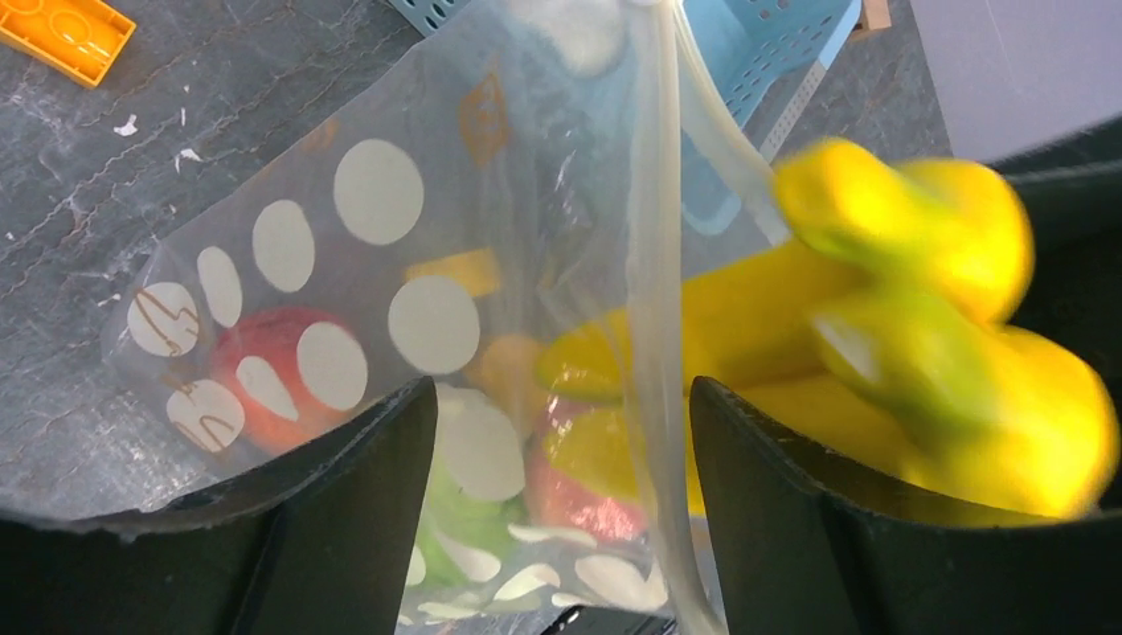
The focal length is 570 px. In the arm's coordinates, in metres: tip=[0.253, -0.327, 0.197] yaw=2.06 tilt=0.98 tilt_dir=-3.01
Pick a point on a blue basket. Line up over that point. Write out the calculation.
Blue basket: pixel (769, 40)
Going straight down, the gripper lands at: (408, 358)
Gap right in the image ≈ 0.248 m
Gap up in the image ≈ 0.219 m
Image right, in the arm's axes = (cos(yaw), sin(yaw)) = (cos(2.06), sin(2.06)) = (-0.470, 0.883)
Image up, in the arm's axes = (-sin(yaw), cos(yaw)) = (-0.883, -0.470)
Move = gap right × image right + gap up × image up = 0.248 × (-0.470, 0.883) + 0.219 × (-0.883, -0.470) = (-0.310, 0.116) m
Target = tip + move = (0.253, -0.327) + (-0.310, 0.116) = (-0.057, -0.211) m
Distance to move = √((-0.310)² + 0.116²) = 0.331 m
Already lined up (within 0.02 m)? 0.331 ≥ 0.02, so no
